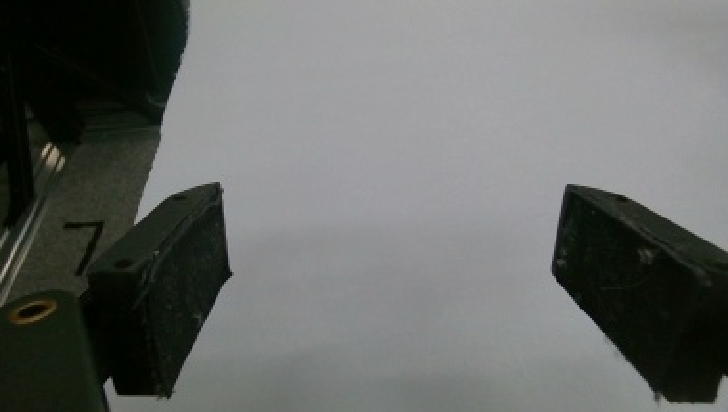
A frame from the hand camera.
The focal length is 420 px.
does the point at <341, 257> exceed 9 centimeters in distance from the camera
Yes.
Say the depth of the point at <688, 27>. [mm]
The point at <688, 27> sits about 324 millimeters away.
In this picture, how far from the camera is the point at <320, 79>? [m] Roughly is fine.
Roughly 0.28 meters.
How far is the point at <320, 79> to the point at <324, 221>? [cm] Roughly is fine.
That's roughly 13 centimeters.
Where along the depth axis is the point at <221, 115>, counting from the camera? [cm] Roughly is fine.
The depth is 25 centimeters.
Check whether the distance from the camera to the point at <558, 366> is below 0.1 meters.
No.
